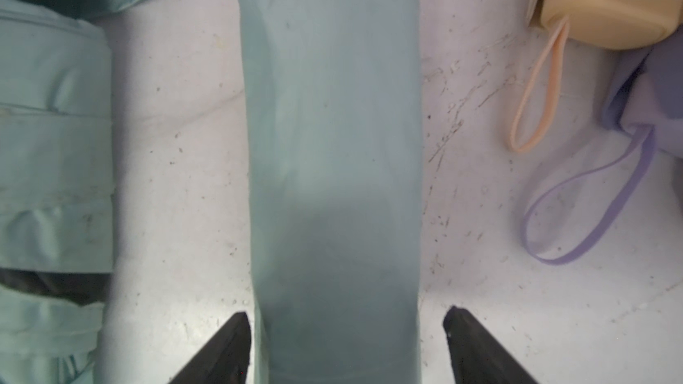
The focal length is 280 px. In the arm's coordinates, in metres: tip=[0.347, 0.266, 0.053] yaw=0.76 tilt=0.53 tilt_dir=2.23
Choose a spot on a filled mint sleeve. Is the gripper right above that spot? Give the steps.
Filled mint sleeve: pixel (334, 119)
Spot straight below the gripper: (345, 290)
Offset right in the picture ≈ -0.006 m
Offset up in the picture ≈ 0.069 m
Picture right, in the arm's axes = (cos(yaw), sin(yaw)) = (cos(0.76), sin(0.76)) = (0.725, 0.689)
Picture up, in the arm's axes = (-sin(yaw), cos(yaw)) = (-0.689, 0.725)
Move = offset right × picture right + offset up × picture up = -0.006 × (0.725, 0.689) + 0.069 × (-0.689, 0.725) = (-0.052, 0.046) m
Goal = tip + move = (0.347, 0.266) + (-0.052, 0.046) = (0.295, 0.312) m
Distance to move = √((-0.052)² + 0.046²) = 0.069 m
Lined up (within 0.02 m)? 0.069 ≥ 0.02, so no
